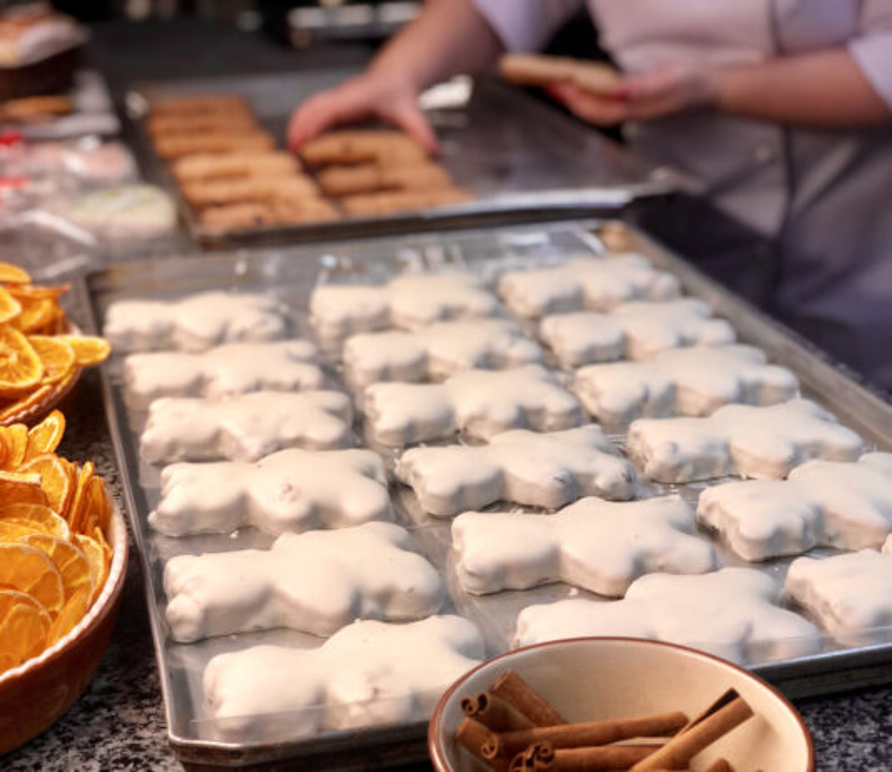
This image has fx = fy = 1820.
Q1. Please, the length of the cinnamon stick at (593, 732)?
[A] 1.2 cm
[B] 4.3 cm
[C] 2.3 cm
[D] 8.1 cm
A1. [D]

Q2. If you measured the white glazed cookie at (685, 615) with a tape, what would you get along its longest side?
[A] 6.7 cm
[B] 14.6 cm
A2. [B]

